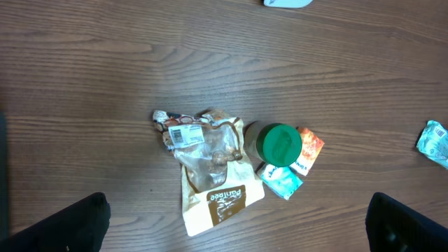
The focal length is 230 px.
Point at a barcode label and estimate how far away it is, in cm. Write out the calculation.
Location: (185, 134)
Opposite edges: (171, 138), (201, 132)
Span in the image = √((201 − 171)² + (138 − 132)²) = 31 px
Actual span ≈ 4.7 cm
Distance = focal length × actual span ÷ span in the image = 230 × 4.7 ÷ 31 = 34.9 cm
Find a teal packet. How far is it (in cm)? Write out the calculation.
Location: (278, 178)
Opposite edges: (270, 187), (289, 168)
Span in the image = √((289 − 270)² + (187 − 168)²) = 27 px
Actual span ≈ 4.8 cm
Distance = focal length × actual span ÷ span in the image = 230 × 4.8 ÷ 27 = 40.9 cm
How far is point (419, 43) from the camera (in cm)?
49.5
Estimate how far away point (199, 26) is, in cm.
37.9
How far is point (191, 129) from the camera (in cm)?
34.4
